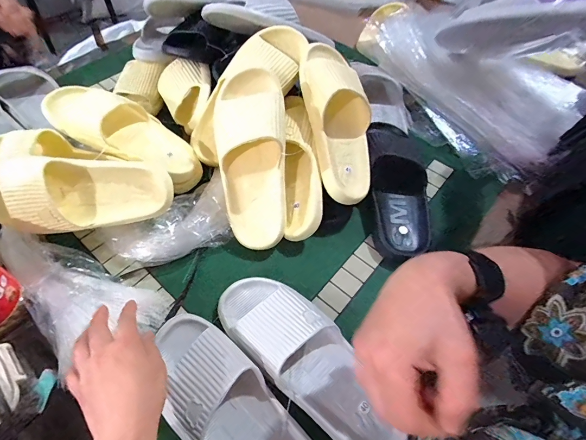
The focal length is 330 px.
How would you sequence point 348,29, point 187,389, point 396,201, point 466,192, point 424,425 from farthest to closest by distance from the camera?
point 348,29 > point 466,192 > point 396,201 > point 187,389 > point 424,425

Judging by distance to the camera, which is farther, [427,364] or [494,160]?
[494,160]

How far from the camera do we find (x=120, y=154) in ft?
1.574

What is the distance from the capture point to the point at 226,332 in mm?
424

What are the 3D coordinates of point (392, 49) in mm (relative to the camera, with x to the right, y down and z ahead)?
(204, -355, 708)

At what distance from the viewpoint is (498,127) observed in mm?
629

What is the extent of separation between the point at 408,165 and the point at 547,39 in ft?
1.207

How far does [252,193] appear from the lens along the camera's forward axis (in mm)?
500

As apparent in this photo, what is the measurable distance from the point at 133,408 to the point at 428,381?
239 mm

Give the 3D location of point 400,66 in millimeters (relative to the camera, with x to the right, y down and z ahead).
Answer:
(222, -323, 715)

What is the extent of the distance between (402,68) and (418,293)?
60.5cm

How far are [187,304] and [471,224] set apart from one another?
1.628 feet

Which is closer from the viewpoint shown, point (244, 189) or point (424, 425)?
point (424, 425)

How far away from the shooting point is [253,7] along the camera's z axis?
0.529 m

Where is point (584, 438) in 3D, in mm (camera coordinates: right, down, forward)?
(194, 146, 239)

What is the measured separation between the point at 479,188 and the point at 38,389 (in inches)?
28.86

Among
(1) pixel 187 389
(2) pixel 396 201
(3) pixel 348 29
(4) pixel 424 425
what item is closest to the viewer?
(4) pixel 424 425

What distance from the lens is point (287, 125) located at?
0.530 metres

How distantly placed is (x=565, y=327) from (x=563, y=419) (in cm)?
8.3

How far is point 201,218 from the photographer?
1.605 feet

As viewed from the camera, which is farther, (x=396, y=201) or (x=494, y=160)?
(x=494, y=160)

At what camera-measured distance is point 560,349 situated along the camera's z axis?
30.2cm

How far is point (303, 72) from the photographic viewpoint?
0.529 m
